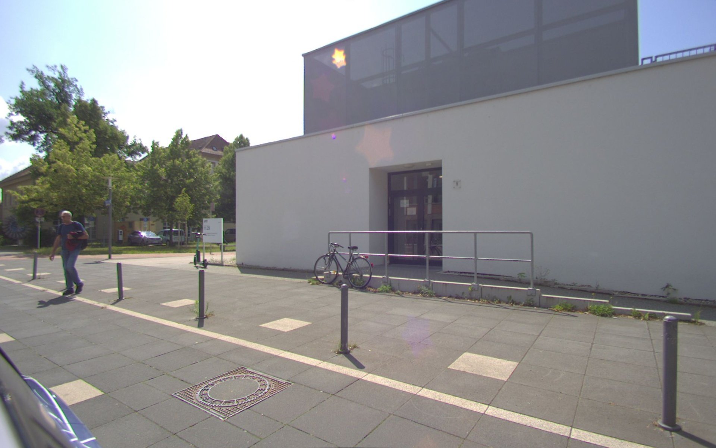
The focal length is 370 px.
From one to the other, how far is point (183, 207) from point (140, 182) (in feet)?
25.2

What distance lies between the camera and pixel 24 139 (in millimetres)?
39441

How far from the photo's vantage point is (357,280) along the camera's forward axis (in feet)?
28.2

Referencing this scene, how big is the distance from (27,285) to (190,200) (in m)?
21.9

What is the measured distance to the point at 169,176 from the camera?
30.0 meters

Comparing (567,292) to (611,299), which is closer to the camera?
(611,299)

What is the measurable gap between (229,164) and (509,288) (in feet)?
163

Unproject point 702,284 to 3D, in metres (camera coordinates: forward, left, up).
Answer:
(6.68, -6.27, -1.07)

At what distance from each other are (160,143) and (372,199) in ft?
84.7

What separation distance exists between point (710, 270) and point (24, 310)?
1266 cm

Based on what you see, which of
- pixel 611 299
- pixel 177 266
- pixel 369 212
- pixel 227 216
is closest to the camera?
pixel 611 299

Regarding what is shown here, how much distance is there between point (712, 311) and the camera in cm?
604

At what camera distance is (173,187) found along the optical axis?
29.3 m

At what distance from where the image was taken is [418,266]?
438 inches

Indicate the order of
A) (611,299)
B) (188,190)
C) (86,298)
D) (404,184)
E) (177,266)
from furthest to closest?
(188,190), (177,266), (404,184), (86,298), (611,299)

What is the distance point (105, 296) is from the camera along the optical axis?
838cm

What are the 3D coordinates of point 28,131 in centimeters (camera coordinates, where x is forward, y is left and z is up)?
(3979, 3460, 949)

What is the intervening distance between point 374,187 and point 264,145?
4.90m

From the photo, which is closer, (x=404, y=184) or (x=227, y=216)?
(x=404, y=184)

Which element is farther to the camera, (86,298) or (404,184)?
(404,184)

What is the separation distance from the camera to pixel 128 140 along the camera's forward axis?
4473 cm

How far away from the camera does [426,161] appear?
9.85 m

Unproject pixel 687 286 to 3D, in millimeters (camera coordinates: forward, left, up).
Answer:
(6793, -6123, -1126)
